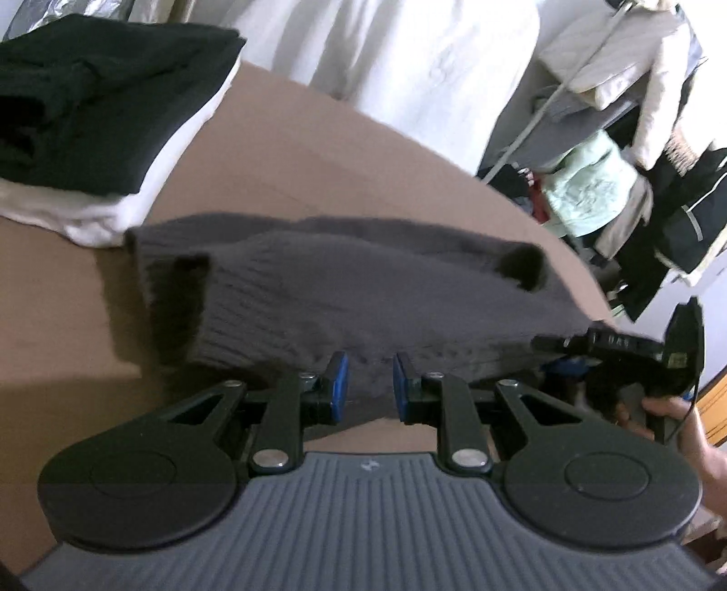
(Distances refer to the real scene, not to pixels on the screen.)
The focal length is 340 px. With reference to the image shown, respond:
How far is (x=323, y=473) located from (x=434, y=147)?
0.865 m

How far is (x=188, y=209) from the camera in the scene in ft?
0.857

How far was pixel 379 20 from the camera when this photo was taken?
558mm

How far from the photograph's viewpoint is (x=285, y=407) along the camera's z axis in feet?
0.270

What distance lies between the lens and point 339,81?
0.653m

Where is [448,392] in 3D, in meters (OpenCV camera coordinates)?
(0.022, 0.027, 0.093)

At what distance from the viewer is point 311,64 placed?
0.637 m

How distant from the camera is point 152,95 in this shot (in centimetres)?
19.0

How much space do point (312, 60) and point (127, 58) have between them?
0.579 m

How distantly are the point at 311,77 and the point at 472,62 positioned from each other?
0.387 metres

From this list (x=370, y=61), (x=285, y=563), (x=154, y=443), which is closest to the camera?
(x=285, y=563)

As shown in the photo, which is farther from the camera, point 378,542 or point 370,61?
point 370,61

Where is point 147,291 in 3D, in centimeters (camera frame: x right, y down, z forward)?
(-12.8, -0.3, 16.3)

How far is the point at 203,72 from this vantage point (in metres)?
0.238

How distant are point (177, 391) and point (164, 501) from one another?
143mm

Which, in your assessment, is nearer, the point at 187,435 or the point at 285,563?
the point at 285,563

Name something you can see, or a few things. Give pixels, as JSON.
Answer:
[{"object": "brown bed", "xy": [317, 159]}, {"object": "grey knit sweater", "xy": [364, 291]}]

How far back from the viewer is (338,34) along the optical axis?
1.919 ft
